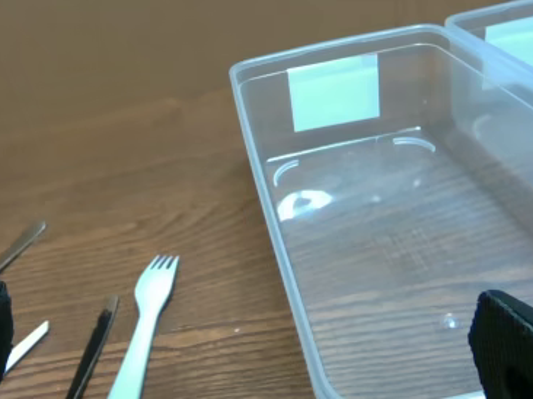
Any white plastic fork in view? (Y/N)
Y
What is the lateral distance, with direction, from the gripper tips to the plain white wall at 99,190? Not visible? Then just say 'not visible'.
not visible
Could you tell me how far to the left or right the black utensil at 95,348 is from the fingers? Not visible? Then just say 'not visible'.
Around 93 mm to the left.
